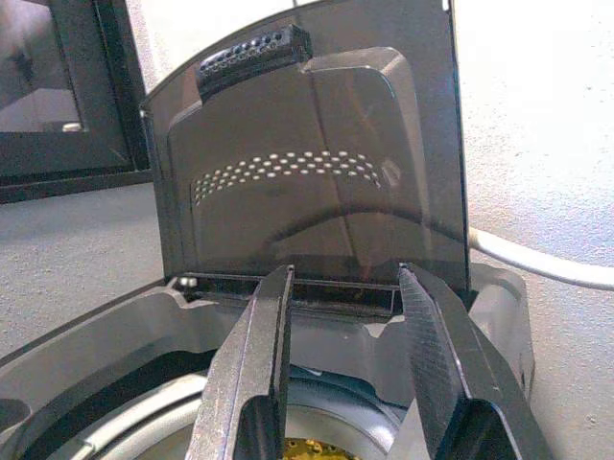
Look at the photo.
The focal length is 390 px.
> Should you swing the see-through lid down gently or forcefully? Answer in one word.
Gently
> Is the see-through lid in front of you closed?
No, it's open.
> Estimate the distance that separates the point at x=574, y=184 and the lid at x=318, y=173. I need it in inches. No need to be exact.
12 inches
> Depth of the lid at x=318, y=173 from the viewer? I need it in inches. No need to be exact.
16 inches
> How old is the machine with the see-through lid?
I can't tell its age from a photo.
